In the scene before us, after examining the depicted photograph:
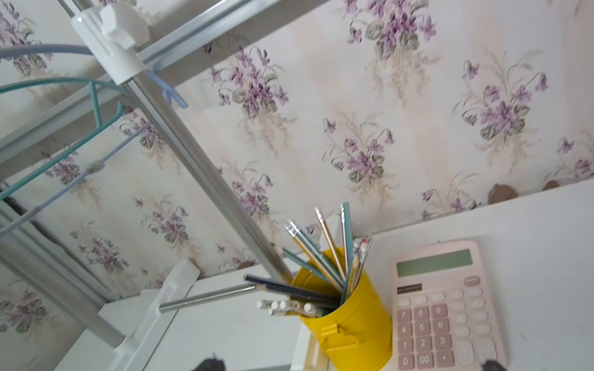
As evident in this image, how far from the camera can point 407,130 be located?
1.577 feet

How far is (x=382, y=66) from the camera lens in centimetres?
44.8

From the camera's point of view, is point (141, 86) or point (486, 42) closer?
point (141, 86)

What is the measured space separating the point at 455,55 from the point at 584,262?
0.285 m

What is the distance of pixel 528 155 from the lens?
0.444m

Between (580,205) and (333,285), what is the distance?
1.116 ft

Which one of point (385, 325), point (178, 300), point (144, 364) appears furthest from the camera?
point (178, 300)

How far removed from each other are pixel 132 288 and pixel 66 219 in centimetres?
21.4

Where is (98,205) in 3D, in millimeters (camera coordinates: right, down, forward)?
(-412, 41, 751)

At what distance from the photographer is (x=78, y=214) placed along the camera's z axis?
0.783 m

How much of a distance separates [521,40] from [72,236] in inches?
37.88

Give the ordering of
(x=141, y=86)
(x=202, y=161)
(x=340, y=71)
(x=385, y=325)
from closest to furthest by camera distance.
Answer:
(x=141, y=86)
(x=202, y=161)
(x=385, y=325)
(x=340, y=71)

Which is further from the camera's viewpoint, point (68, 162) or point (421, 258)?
point (68, 162)

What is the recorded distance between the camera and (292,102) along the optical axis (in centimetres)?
51.3

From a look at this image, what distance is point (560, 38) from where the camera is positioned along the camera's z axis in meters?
0.364

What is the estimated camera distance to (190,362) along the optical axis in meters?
0.542

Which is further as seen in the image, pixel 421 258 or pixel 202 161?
pixel 421 258

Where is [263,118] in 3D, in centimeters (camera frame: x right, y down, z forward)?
(-5.0, -10.2, 54.2)

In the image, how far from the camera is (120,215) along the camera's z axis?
0.749 m

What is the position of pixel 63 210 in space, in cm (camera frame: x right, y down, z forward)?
(-50.4, 5.2, 78.7)

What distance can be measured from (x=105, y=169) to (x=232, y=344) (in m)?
0.412

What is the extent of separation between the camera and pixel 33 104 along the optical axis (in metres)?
0.639

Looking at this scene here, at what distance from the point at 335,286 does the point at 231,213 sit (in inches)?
5.46
